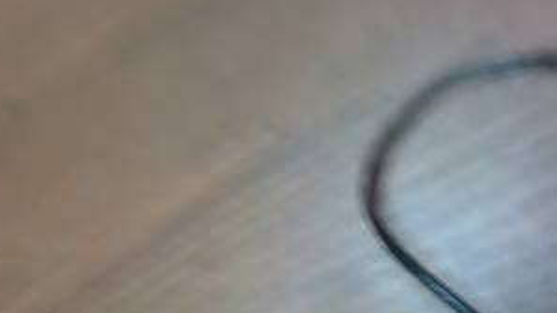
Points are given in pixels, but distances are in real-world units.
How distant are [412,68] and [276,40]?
0.068 metres

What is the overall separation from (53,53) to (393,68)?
19.9 cm

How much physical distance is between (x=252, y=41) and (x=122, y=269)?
0.134m

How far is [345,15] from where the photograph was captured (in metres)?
0.300

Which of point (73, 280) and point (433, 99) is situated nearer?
point (433, 99)

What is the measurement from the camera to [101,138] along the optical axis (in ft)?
1.068

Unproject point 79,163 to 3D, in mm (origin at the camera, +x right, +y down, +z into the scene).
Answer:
(-111, 3, 326)

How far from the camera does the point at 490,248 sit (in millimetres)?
253

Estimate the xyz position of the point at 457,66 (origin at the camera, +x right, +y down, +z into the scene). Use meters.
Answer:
(0.076, -0.038, 0.277)

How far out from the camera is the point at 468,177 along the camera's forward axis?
0.263 meters

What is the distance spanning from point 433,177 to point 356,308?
2.54 inches

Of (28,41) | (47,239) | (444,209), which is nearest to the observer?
(444,209)

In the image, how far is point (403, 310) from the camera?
0.839ft

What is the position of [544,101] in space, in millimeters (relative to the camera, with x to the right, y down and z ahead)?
(107, -22, 262)

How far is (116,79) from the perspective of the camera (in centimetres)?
33.3

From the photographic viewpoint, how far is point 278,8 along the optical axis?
31.3 centimetres

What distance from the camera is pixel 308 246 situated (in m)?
0.275

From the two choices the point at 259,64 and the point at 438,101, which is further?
the point at 259,64

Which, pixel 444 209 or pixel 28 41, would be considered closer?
pixel 444 209

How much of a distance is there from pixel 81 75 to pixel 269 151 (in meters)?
0.127

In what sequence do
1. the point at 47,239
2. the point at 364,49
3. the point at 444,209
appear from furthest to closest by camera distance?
the point at 47,239, the point at 364,49, the point at 444,209

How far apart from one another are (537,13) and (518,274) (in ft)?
0.361

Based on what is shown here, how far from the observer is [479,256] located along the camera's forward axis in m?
0.253
